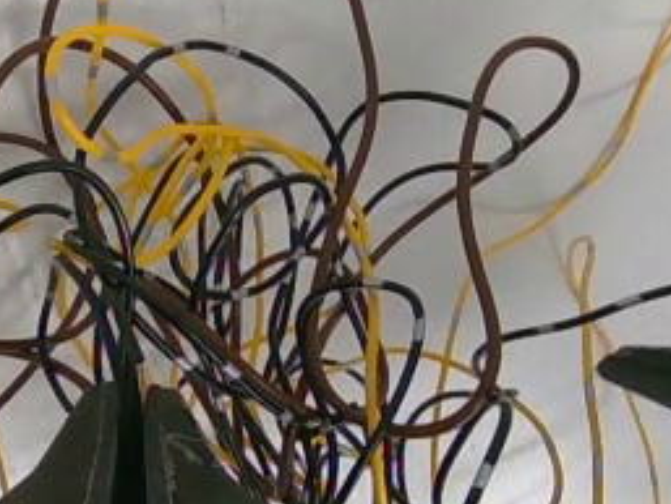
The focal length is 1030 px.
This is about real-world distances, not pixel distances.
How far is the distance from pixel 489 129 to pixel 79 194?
0.348ft

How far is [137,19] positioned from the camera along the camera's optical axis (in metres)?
0.190

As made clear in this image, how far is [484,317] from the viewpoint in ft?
0.836

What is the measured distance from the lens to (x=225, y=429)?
6.73 inches

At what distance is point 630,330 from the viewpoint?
11.63 inches

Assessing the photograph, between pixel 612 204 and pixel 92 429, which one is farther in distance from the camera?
pixel 612 204

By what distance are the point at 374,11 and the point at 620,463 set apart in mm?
164

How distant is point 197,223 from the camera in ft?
0.638

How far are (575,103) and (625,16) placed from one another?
0.022 metres

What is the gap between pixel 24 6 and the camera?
0.177 meters

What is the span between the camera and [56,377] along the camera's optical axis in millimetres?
201

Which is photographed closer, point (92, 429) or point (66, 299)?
point (92, 429)

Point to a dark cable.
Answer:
[129,317]

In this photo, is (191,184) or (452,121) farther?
(452,121)

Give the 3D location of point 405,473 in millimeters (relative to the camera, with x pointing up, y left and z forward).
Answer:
(-57, -16, 268)

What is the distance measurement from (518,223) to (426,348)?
37 mm

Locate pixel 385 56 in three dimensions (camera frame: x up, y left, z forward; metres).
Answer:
(0.041, -0.009, 0.222)

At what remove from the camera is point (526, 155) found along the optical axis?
0.253 m
